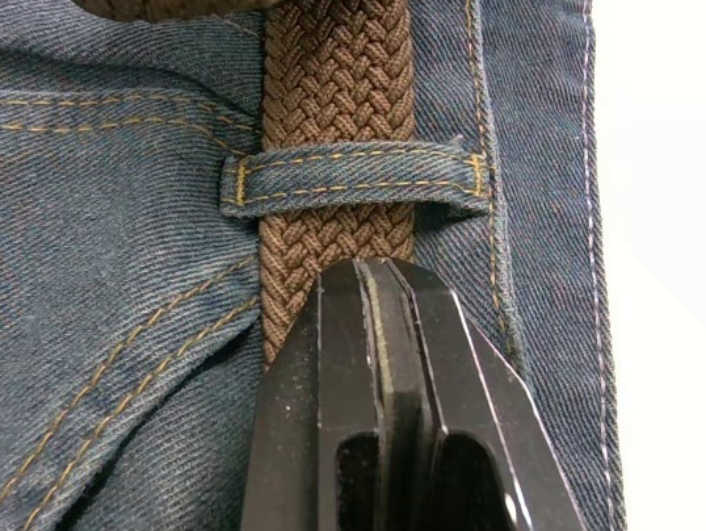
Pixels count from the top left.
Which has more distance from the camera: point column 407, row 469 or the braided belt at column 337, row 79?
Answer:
braided belt at column 337, row 79
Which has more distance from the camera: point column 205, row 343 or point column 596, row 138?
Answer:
point column 596, row 138
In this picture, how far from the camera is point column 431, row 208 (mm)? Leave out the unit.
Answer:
103
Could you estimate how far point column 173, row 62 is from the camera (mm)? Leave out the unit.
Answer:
104
